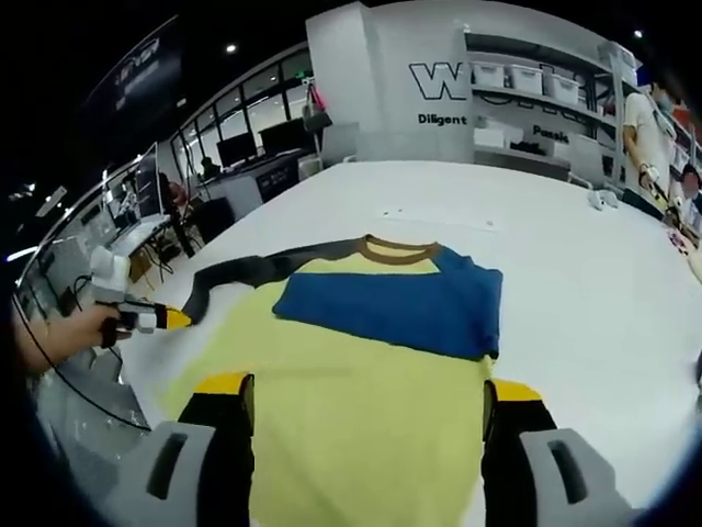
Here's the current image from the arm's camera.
the spot at (260, 123) distance from viewpoint (m) = 3.16
the spot at (304, 116) distance from viewpoint (m) = 2.10
the spot at (201, 157) distance from viewpoint (m) = 3.97
